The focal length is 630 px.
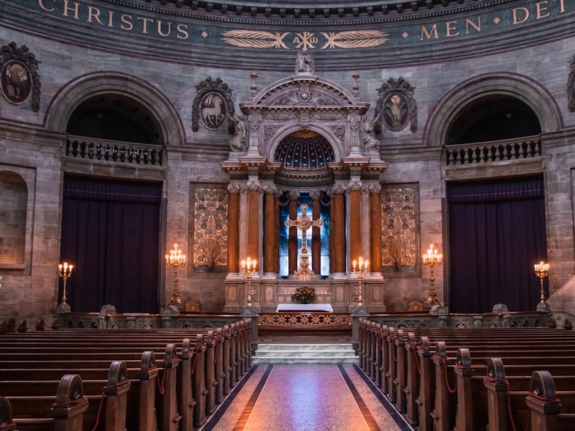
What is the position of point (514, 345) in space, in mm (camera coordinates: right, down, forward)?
(3280, 1881, 9086)

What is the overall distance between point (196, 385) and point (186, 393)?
797mm

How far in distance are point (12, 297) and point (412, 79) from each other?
51.9ft

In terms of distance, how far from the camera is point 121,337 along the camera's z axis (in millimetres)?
10980

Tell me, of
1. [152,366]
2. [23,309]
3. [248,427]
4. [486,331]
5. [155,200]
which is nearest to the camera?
[152,366]

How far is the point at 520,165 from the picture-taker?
22.2 m

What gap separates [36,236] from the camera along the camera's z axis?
20.8 meters

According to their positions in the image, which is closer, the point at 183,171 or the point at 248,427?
the point at 248,427

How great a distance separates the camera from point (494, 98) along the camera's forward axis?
23314mm

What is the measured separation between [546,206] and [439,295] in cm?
478

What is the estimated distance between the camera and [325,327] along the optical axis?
18.8 meters

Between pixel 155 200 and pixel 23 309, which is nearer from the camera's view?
pixel 23 309

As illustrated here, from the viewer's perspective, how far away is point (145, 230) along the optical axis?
937 inches

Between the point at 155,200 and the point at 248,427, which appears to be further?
the point at 155,200

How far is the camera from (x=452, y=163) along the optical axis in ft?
76.9

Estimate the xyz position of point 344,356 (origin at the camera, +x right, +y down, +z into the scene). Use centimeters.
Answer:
(145, 354, 1594)

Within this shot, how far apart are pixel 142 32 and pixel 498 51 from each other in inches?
511

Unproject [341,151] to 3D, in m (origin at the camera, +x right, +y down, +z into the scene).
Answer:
(1.93, -2.30, 22.72)

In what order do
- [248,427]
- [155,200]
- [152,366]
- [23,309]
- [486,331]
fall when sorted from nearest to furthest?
[152,366], [248,427], [486,331], [23,309], [155,200]

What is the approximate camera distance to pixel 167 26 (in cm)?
2393

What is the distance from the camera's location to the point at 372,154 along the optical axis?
22.8m

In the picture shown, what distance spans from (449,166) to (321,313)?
8124 mm

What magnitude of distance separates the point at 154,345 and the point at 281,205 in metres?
15.0
